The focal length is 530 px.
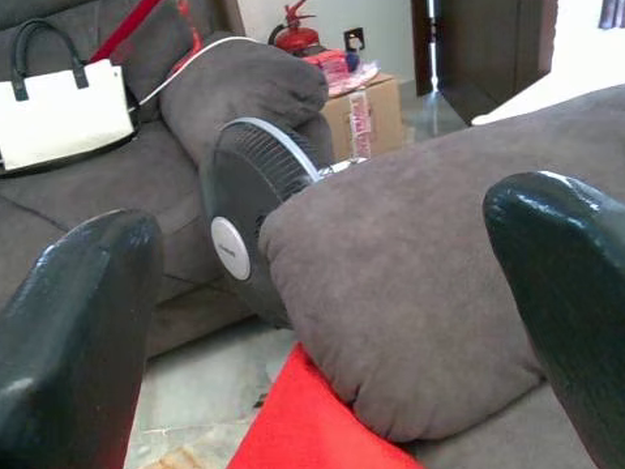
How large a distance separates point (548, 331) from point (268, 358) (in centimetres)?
109.3

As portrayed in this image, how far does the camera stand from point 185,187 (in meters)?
0.961

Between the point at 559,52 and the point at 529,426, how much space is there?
113.9 centimetres

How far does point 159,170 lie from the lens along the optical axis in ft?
3.260

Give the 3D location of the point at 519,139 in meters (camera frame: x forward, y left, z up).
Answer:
(0.548, -0.207, 0.095)

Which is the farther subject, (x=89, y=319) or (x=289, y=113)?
(x=289, y=113)

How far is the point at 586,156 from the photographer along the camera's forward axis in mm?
525

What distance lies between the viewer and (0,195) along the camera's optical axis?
0.983m

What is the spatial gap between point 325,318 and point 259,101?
1.862 ft

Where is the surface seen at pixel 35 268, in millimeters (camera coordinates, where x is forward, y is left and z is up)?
(68, 37, -5)

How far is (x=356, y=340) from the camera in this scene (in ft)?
1.411

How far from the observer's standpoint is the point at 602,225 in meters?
0.076

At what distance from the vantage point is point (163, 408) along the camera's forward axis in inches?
42.15

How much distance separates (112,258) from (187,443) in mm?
1022

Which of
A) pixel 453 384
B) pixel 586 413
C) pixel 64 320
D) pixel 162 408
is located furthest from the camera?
pixel 162 408

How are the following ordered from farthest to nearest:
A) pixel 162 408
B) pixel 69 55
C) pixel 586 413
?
pixel 69 55 → pixel 162 408 → pixel 586 413

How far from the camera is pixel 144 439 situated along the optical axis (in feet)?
3.321

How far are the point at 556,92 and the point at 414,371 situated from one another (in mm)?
981

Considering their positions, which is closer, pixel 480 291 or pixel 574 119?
pixel 480 291

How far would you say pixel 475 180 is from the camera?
19.69 inches

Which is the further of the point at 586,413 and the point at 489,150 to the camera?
the point at 489,150

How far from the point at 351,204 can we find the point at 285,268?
8.7 centimetres

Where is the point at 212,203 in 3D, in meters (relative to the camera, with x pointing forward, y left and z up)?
(0.817, 0.158, 0.049)
